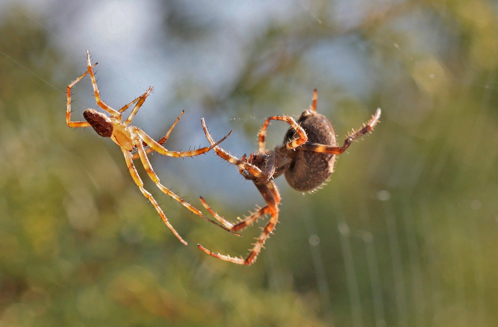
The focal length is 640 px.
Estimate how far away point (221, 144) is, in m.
0.07
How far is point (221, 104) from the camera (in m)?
0.09
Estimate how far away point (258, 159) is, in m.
0.08
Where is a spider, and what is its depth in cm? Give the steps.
Pixel: (133, 141)
Endpoints: (76, 80), (221, 226)
Span in the image = sqrt((221 - 76)**2 + (226 - 80)**2) = 206 px
True span ~ 2.4 cm
Depth = focal length * true span / span in the image = 640 * 2.4 / 206 = 7.5 cm
